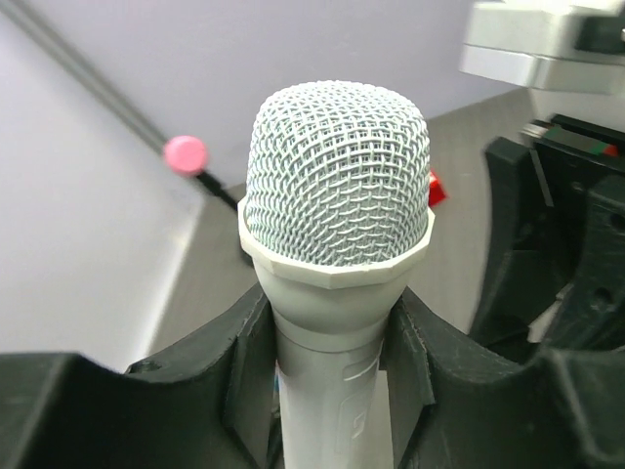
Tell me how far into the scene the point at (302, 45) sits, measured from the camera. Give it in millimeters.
632 mm
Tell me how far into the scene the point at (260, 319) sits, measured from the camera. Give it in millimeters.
105 mm
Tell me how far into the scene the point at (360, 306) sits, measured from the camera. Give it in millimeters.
99 mm
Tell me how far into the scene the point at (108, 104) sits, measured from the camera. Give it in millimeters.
755 mm
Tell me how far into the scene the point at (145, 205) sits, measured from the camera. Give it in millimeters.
783 mm
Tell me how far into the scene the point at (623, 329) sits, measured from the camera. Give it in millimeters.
154 mm
